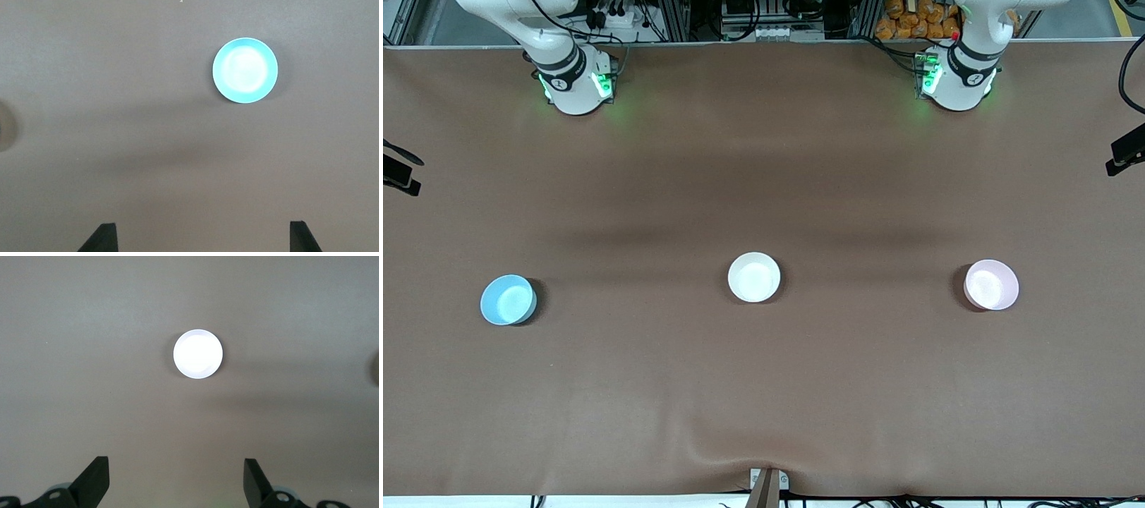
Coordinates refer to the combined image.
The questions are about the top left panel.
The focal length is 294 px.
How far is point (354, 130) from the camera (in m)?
0.603
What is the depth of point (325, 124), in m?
0.603
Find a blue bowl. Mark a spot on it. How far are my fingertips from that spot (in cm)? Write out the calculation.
Where the fingertips would meet: pixel (204, 226), depth ≈ 16.4 cm
Blue bowl: pixel (245, 69), depth ≈ 58.4 cm
Forward = object depth − fingertip depth = 58.4 − 16.4 = 42.0 cm
Right of the fingertips ≈ 5.4 cm
Down from the fingertips ≈ -16.1 cm
Straight-line distance = √(forward² + right² + down²) = √(42.0² + 5.4² + (-16.1)²) = 45.3 cm
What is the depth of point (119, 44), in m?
0.579
